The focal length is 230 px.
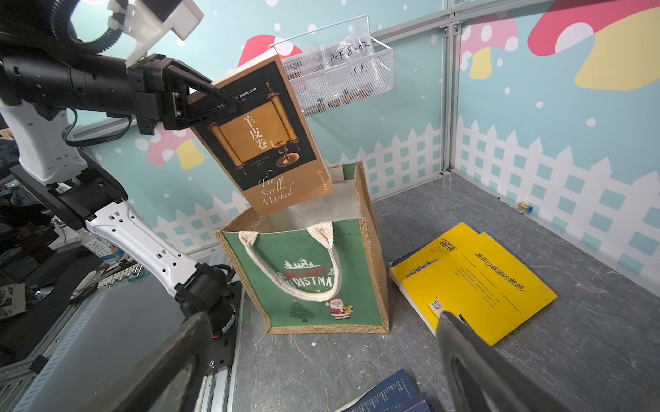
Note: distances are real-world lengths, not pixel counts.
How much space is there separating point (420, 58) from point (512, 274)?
561mm

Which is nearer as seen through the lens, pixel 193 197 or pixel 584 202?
pixel 584 202

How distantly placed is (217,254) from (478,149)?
859mm

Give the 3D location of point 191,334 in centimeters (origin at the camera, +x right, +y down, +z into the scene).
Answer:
(-4.9, 4.7, 8.6)

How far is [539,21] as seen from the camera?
0.449 metres

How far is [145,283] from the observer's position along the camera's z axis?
701mm

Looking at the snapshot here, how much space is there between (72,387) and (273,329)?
0.445m

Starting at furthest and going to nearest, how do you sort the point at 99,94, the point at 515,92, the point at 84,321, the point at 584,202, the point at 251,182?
the point at 84,321 → the point at 515,92 → the point at 584,202 → the point at 251,182 → the point at 99,94

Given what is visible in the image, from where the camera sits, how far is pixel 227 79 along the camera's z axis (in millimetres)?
287

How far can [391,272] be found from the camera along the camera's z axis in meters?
0.487

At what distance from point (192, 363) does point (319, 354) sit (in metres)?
0.396

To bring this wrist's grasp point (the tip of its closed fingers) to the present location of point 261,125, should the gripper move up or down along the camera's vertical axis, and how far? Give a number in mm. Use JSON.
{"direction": "up", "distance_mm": 147}

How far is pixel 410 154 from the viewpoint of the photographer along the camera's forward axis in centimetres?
79.3

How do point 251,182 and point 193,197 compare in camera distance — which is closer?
point 251,182

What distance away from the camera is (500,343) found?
0.366m

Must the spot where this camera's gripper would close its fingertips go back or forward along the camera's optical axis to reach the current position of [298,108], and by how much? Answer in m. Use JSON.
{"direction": "forward", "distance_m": 0.222}

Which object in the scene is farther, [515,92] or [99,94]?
[515,92]

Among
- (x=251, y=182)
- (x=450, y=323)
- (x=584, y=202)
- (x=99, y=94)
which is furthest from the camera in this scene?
(x=584, y=202)

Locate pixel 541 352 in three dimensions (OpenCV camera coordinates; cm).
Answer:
(32.5, 21.4, 34.4)

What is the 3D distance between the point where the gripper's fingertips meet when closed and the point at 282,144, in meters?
0.283

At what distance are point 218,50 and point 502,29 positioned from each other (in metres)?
0.659

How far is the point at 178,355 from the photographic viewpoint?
79 mm

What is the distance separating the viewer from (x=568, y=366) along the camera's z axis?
0.326 m

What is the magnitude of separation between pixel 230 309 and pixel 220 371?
0.347ft

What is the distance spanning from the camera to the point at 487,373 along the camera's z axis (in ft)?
0.210

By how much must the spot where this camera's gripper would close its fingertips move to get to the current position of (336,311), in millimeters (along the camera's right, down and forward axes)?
(20, 140, 324)

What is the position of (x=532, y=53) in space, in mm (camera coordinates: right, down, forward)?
(432, -281, 477)
